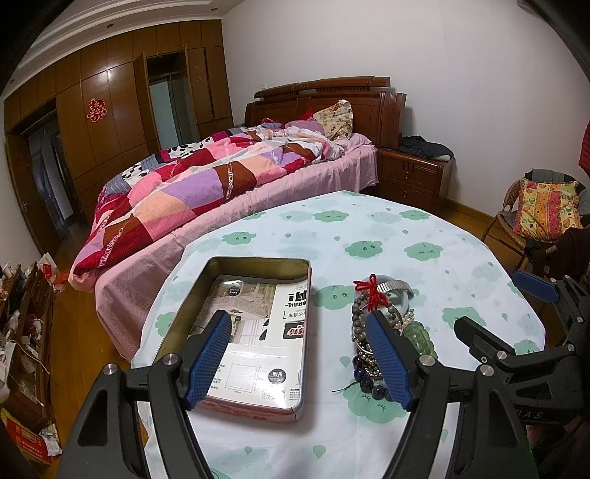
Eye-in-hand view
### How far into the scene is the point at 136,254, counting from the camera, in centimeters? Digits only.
69.5

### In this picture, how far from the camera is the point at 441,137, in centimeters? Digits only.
137.6

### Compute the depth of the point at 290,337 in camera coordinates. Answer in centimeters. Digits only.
25.5

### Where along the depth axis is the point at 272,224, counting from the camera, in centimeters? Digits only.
45.7

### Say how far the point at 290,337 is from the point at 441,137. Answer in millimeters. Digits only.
1927

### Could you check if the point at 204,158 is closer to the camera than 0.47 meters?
no

